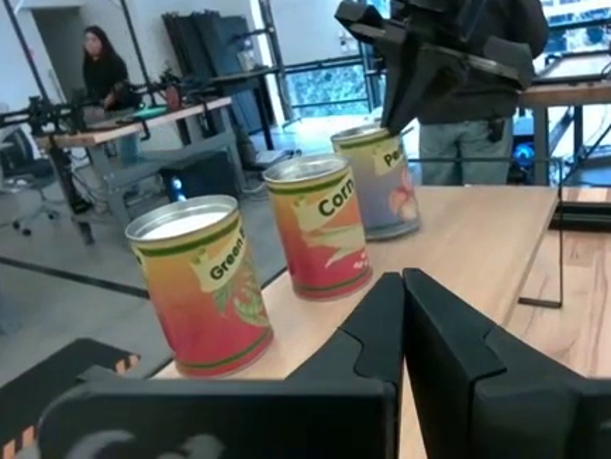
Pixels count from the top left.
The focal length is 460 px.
Operator: how wide would u say the can @ column 187, row 235 is
Answer in m. Answer in JSON.
Robot: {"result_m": 0.060}
